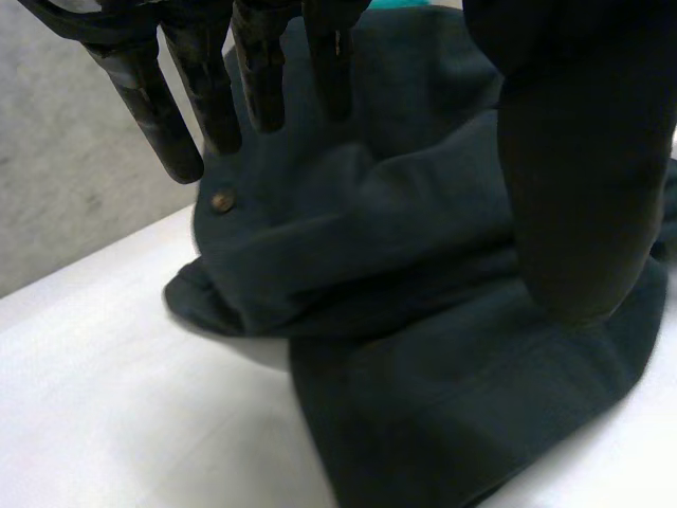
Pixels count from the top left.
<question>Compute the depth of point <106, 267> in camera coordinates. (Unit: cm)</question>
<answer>roughly 56.4 centimetres</answer>
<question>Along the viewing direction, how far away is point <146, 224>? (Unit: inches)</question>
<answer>roughly 28.6 inches</answer>
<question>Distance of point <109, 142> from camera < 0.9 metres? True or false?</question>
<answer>true</answer>
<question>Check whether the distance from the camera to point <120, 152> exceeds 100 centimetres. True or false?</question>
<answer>false</answer>
